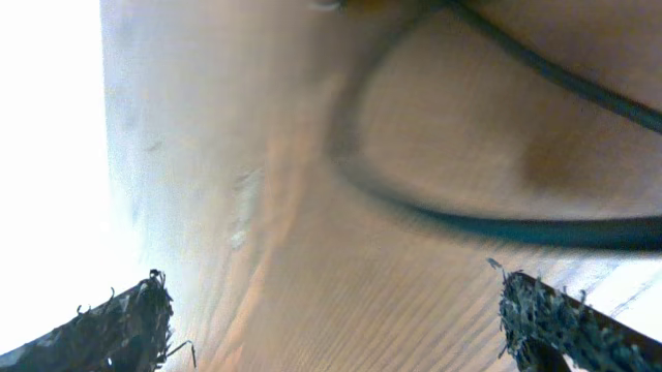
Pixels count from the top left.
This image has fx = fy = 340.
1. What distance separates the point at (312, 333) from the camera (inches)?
~9.6 in.
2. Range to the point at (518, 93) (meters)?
~0.121 m.
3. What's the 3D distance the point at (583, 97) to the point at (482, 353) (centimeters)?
~11.9 cm.
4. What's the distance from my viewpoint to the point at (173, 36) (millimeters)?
~270 mm.
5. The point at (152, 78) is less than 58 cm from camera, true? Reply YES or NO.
YES.
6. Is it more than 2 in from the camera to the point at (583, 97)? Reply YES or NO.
YES.
